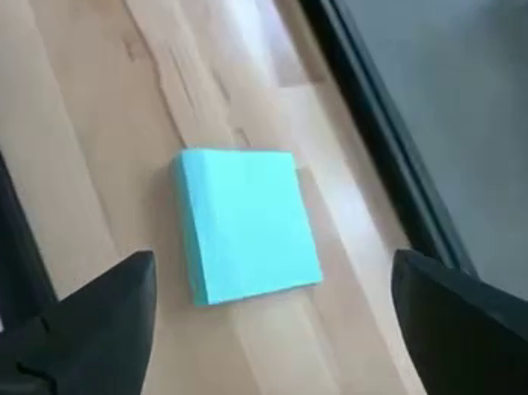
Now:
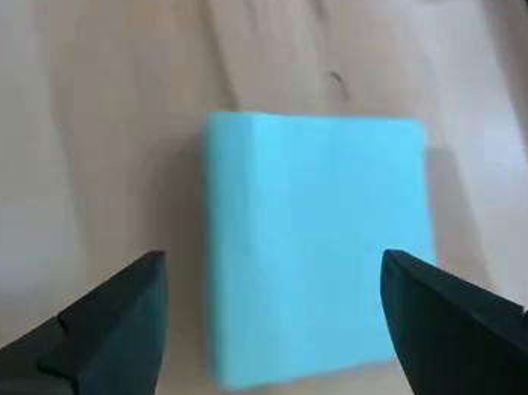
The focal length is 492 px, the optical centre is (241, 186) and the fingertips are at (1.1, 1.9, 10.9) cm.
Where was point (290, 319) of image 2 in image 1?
[240, 259]
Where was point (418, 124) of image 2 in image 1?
[290, 155]
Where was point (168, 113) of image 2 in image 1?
[148, 155]
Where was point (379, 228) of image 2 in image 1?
[280, 212]
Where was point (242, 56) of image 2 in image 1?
[186, 121]
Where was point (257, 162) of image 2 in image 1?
[210, 175]
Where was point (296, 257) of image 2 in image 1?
[239, 228]
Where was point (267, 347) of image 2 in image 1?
[229, 281]
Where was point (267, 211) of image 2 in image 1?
[219, 202]
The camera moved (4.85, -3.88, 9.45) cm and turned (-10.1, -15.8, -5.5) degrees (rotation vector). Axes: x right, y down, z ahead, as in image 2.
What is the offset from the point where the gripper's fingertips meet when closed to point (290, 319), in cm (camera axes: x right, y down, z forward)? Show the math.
Same point in image 1: (240, 259)
Lens distortion: small
With the camera's turn undone = (240, 259) rotated by (10.1, 15.8, 5.5) degrees = (375, 179)
Disparity in y = 179 - 319 = -140 px
Pixels from centre = 179 - 186 = -7 px
Depth = (focal length * move down - pixels from centre * move ahead) / disparity = (492 * (-3.88) - (-7) * 9.45) / (-140) = (-1908.96 - (-66.15)) / (-140) = -1842.81 / (-140) = 13.2 cm
Right of the camera = (x - centre x) * depth / focal length = (290 - 241) * 13.2 / 492 = 1.3 cm
Down from the camera = (y - centre y) * depth / focal length = (319 - 186) * 13.2 / 492 = 3.6 cm
From the fingertips = (right, down, depth) - fingertips = (1.3, 3.6, 13.2) - (1.1, 1.9, 10.9) = (0.2, 1.7, 2.3) cm
Would the fingertips close on that exact spot? no
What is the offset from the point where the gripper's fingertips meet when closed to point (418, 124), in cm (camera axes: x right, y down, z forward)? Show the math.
Same point in image 1: (290, 155)
Lens distortion: small
With the camera's turn undone = (290, 155) rotated by (10.1, 15.8, 5.5) degrees = (446, 72)
Disparity in y = 72 - 124 = -52 px
Pixels from centre = 72 - 186 = -114 px
Depth = (focal length * move down - pixels from centre * move ahead) / disparity = (492 * (-3.88) - (-114) * 9.45) / (-52) = (-1908.96 - (-1077.3)) / (-52) = -831.66 / (-52) = 16.0 cm
Right of the camera = (x - centre x) * depth / focal length = (418 - 241) * 16.0 / 492 = 5.8 cm
Down from the camera = (y - centre y) * depth / focal length = (124 - 186) * 16.0 / 492 = -2.0 cm
From the fingertips = (right, down, depth) - fingertips = (5.8, -2.0, 16.0) - (1.1, 1.9, 10.9) = (4.7, -3.9, 5.1) cm
Would the fingertips close on that exact spot? no
